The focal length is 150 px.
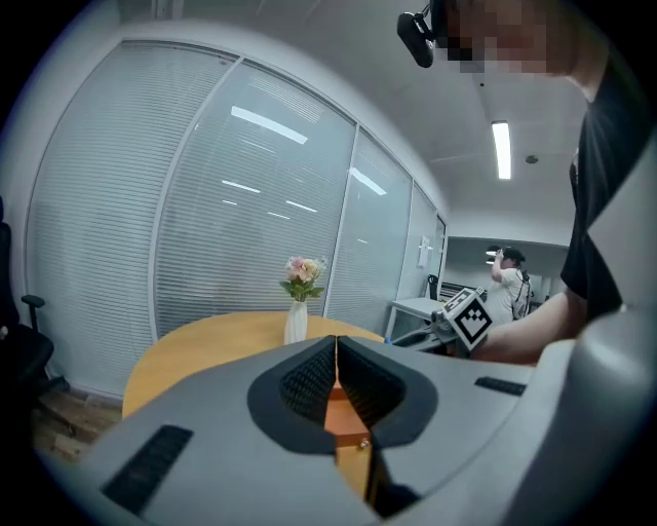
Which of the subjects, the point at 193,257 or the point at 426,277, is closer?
the point at 193,257

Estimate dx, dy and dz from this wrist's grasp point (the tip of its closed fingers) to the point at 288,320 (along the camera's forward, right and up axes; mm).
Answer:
(369, -141, -136)

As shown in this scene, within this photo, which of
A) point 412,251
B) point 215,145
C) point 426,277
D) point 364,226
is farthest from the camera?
point 426,277

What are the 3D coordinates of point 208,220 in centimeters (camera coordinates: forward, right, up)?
(65.7, -61.4, 21.3)

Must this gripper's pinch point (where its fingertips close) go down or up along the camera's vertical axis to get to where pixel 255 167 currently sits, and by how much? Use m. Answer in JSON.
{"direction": "up", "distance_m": 0.586}

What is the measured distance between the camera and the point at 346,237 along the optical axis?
1194 mm

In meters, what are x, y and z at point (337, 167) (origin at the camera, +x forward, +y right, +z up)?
(1.069, 0.056, 0.715)

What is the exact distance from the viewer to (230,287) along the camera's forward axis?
2.495 ft

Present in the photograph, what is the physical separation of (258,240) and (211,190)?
1.204 ft

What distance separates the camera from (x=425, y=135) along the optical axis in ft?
6.511

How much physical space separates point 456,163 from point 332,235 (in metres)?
3.490

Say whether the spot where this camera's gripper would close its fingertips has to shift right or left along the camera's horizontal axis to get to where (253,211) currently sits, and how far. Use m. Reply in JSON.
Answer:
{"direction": "left", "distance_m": 0.432}

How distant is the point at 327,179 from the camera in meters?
1.038

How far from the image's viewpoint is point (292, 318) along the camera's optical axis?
474mm

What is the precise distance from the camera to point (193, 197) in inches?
23.30

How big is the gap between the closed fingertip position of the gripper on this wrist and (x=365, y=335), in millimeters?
762

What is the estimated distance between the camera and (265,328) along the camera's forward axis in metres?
0.663

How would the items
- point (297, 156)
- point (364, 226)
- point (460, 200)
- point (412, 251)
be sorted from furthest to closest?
point (460, 200) → point (412, 251) → point (364, 226) → point (297, 156)

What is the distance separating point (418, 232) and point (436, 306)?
102.9 centimetres

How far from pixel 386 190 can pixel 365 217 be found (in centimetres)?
45.5

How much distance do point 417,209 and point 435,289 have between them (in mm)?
1374

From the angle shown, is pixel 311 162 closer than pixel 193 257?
No

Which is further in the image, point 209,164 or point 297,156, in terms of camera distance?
point 297,156

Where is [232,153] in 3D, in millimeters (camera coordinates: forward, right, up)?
(659, -528, 591)

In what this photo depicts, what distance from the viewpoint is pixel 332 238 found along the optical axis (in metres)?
1.121

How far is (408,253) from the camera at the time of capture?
73.21 inches

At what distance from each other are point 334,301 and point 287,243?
57.6 centimetres
